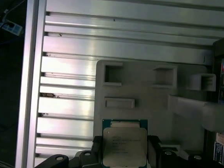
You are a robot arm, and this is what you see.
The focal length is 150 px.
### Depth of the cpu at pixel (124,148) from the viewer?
14.8 centimeters.

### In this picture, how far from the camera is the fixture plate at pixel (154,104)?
29.5 centimeters.

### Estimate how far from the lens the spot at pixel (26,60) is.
30.0 centimeters.

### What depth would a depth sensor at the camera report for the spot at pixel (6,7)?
111.4 centimeters.

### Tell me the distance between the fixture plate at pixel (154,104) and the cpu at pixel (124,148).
16.5 centimeters.

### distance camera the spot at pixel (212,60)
29.8 centimeters.

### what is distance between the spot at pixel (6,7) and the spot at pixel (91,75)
121.4 centimeters.

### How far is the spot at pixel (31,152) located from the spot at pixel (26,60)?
18.0 centimeters.

